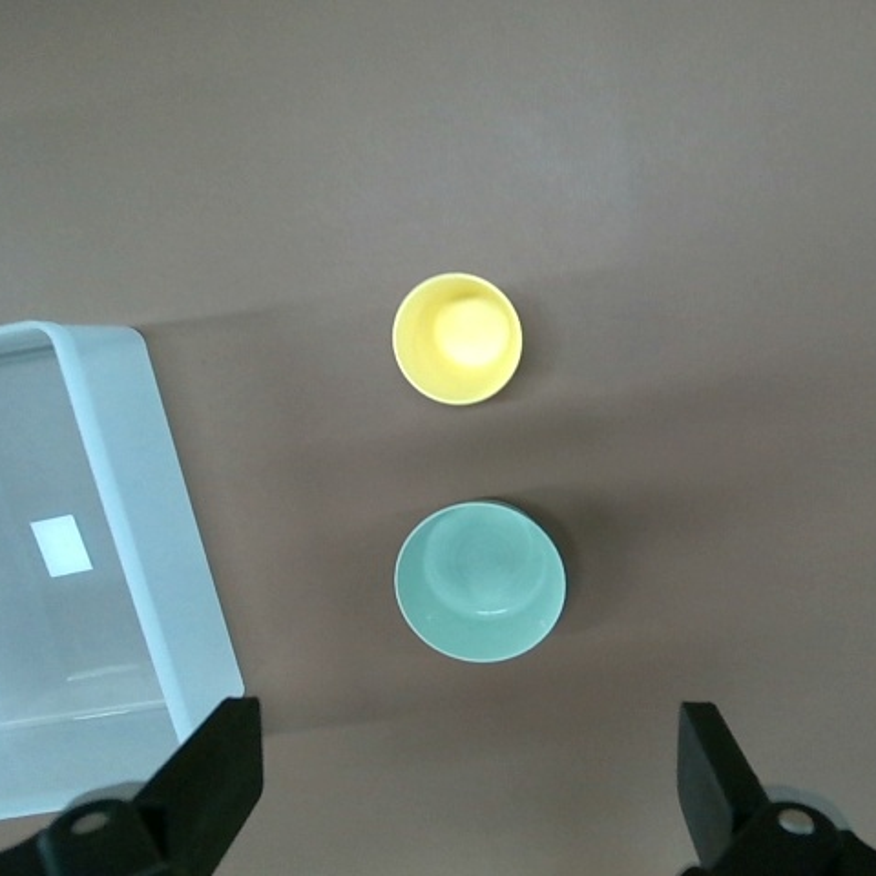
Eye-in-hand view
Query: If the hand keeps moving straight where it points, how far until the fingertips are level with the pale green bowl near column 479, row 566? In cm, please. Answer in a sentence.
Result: Along where the gripper points, the separation between its tips and the pale green bowl is 36.9 cm.
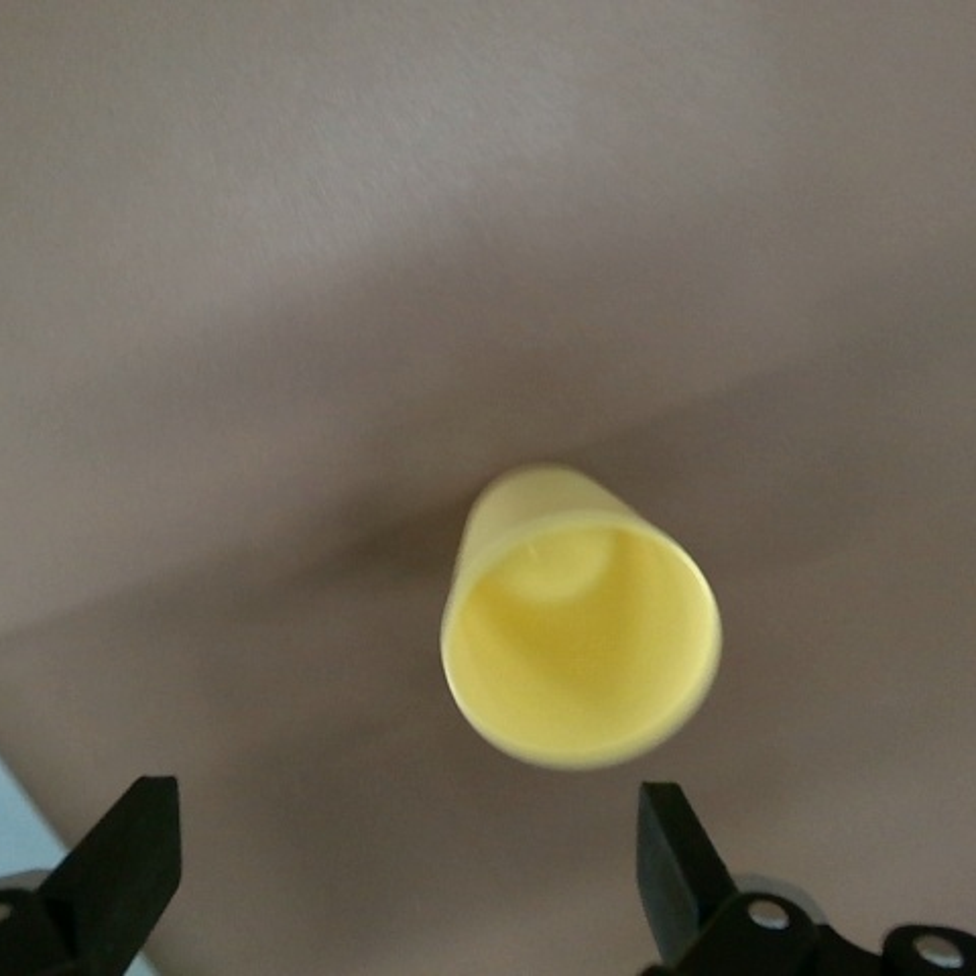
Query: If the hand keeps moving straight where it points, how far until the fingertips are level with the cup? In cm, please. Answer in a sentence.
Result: Along where the gripper points, the separation between its tips and the cup is 12.8 cm.
